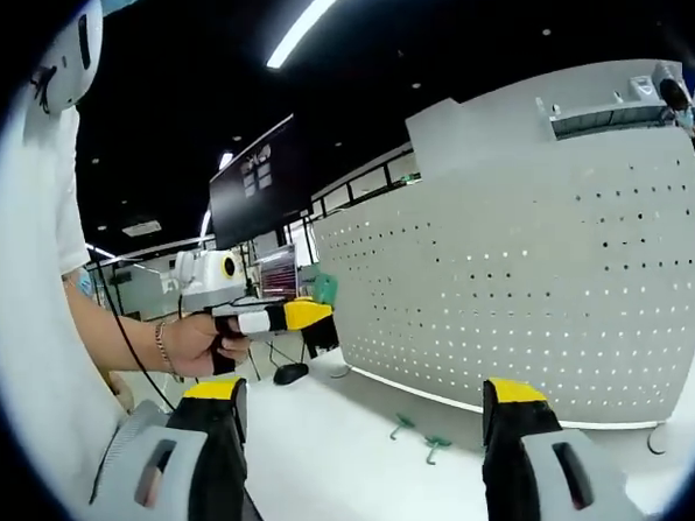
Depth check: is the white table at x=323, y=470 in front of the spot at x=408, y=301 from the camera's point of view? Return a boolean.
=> True
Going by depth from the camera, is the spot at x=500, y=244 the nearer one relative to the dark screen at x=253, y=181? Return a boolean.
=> True
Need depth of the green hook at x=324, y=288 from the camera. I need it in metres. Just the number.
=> 0.254
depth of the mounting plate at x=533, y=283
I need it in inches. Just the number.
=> 9.0
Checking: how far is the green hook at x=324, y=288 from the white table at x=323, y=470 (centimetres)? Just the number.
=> 27.4
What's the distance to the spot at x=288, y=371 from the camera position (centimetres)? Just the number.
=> 59.0
